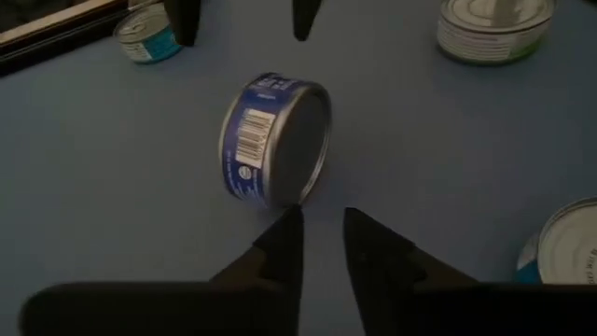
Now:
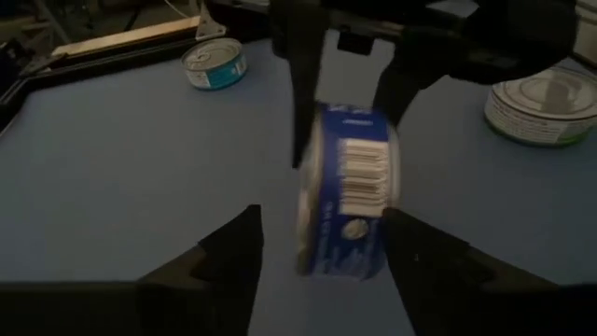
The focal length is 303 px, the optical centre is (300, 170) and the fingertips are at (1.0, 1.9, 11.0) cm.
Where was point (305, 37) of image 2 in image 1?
out of view
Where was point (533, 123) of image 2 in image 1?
[483, 41]
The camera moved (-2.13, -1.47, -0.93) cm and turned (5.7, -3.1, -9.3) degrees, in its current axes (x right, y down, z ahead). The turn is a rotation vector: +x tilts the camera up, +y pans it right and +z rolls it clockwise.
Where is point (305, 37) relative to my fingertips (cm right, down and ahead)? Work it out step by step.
Same point in image 1: out of view, so can't triangulate
Depth ~ 14.5 cm
Right of the camera = (x - centre x) * depth / focal length = (305 - 300) * 14.5 / 303 = 0.2 cm
Down from the camera = (y - centre y) * depth / focal length = (37 - 170) * 14.5 / 303 = -6.4 cm
From the fingertips = (right, down, depth) - fingertips = (0.2, -6.4, 14.5) - (1.0, 1.9, 11.0) = (-0.8, -8.3, 3.5) cm
Between the fingers? no
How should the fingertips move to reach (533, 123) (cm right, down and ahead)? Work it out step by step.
Same point in image 1: (483, 41)
Lens distortion: small
Without the rotation = (483, 41) rotated by (-5.7, 3.1, 9.3) degrees = (516, 103)
Parallax in y = 103 - 123 = -20 px
Pixels from centre = 103 - 170 = -67 px
Depth = (focal length * move down - pixels from centre * move ahead) / parallax = (303 * (-1.47) - (-67) * (-0.93)) / (-20) = (-445.41 - 62.31) / (-20) = -507.72 / (-20) = 25.4 cm
Right of the camera ~ 19.8 cm
Down from the camera ~ -4.0 cm
From the fingertips = (right, down, depth) - fingertips = (19.8, -4.0, 25.4) - (1.0, 1.9, 11.0) = (18.8, -5.9, 14.4) cm
Between the fingers? no
